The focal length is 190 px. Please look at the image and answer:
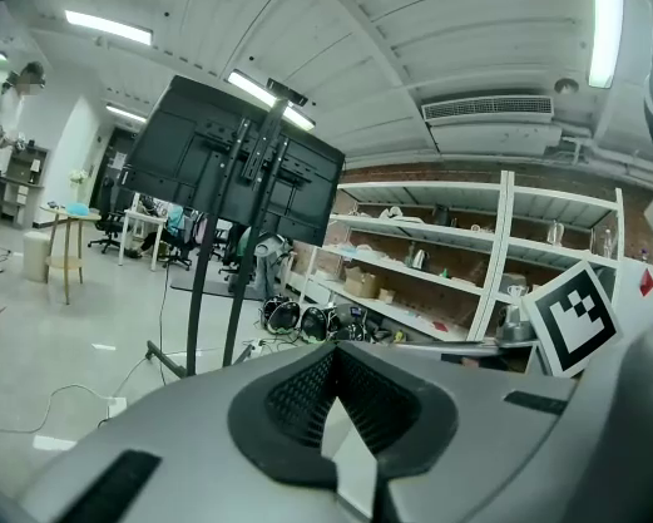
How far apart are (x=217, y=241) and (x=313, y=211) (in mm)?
4030

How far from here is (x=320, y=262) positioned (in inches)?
133.18

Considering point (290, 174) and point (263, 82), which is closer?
point (290, 174)

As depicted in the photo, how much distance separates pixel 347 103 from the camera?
2010 mm

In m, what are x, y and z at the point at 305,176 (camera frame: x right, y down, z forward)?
(-0.122, -0.482, 1.008)

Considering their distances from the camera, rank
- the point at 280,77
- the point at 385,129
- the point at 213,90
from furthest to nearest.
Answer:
the point at 385,129 > the point at 280,77 > the point at 213,90

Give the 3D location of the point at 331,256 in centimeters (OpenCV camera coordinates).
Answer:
(8.6, -8.6, 322.0)

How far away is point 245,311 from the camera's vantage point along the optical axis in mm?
2202

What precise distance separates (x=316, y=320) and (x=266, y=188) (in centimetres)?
134.7

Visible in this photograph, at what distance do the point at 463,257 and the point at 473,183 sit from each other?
0.863 meters

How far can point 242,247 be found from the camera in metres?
3.221

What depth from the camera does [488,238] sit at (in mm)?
1189

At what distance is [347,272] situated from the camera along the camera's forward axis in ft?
6.819

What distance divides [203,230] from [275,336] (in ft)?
7.833

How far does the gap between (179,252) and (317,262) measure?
8.623 feet

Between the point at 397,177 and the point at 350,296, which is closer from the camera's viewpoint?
the point at 350,296

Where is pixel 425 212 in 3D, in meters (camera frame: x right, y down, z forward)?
(1.249, -0.610, 2.174)

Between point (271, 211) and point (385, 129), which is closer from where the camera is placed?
point (271, 211)

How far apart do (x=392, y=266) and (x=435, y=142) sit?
1766 mm

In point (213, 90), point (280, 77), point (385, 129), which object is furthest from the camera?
point (385, 129)

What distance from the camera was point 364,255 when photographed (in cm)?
203.0

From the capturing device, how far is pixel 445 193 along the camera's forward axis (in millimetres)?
1640

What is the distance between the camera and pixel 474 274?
173.0 cm
